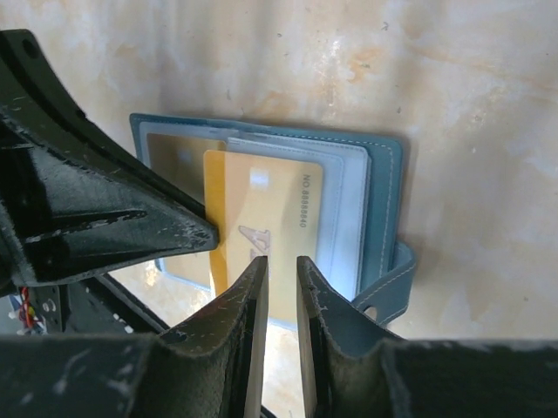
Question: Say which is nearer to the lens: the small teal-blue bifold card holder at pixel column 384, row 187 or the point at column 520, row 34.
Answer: Looks like the point at column 520, row 34.

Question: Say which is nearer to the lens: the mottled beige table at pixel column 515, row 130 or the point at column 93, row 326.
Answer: Looks like the mottled beige table at pixel column 515, row 130.

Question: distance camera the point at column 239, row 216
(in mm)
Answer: Looks like 177mm.

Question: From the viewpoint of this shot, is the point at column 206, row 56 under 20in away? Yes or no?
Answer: yes

